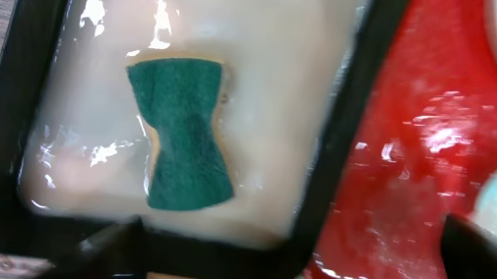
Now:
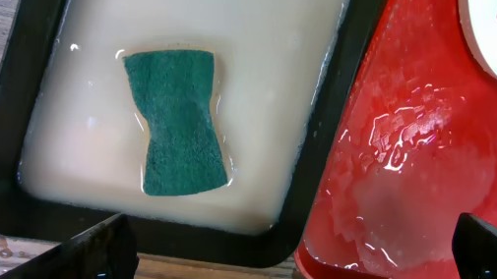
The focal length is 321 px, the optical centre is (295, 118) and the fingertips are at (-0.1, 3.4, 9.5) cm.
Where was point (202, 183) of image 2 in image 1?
[206, 197]
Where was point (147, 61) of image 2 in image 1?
[151, 71]
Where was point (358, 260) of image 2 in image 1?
[371, 277]
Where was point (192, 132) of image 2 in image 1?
[197, 145]
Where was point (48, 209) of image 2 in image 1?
[47, 225]
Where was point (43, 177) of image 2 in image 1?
[44, 190]
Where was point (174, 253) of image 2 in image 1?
[178, 272]
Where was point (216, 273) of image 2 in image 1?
out of view
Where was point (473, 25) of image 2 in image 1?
out of view
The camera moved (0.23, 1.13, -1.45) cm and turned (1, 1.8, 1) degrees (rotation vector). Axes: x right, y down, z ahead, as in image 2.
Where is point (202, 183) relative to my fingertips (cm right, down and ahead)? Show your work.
Same point in image 1: (206, 197)
Lens distortion: small
Without the rotation = (206, 197) rotated by (-1, -1.8, -1) degrees = (196, 205)
Parallax in y = 205 - 183 = 22 px
Pixels from centre = 205 - 118 = 87 px
Depth = (focal length * move down - pixels from centre * move ahead) / parallax = (321 * 1.13 - 87 * (-1.45)) / 22 = (362.73 - (-126.15)) / 22 = 488.88 / 22 = 22.2 cm
Right of the camera = (x - centre x) * depth / focal length = (202 - 295) * 22.2 / 321 = -6.4 cm
Down from the camera = (y - centre y) * depth / focal length = (183 - 118) * 22.2 / 321 = 4.5 cm
From the fingertips = (right, down, depth) - fingertips = (-6.4, 4.5, 22.2) - (-0.1, 3.4, 9.5) = (-6.3, 1.1, 12.7) cm
Between the fingers? no
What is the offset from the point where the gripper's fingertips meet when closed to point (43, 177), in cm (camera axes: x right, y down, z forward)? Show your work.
Same point in image 1: (44, 190)
Lens distortion: small
Without the rotation = (44, 190) rotated by (-1, -1.8, -1) degrees = (28, 202)
Parallax in y = 202 - 177 = 25 px
Pixels from centre = 202 - 118 = 84 px
Depth = (focal length * move down - pixels from centre * move ahead) / parallax = (321 * 1.13 - 84 * (-1.45)) / 25 = (362.73 - (-121.8)) / 25 = 484.53 / 25 = 19.4 cm
Right of the camera ~ -15.4 cm
Down from the camera ~ 3.6 cm
From the fingertips = (right, down, depth) - fingertips = (-15.4, 3.6, 19.4) - (-0.1, 3.4, 9.5) = (-15.3, 0.2, 9.9) cm
Between the fingers? no
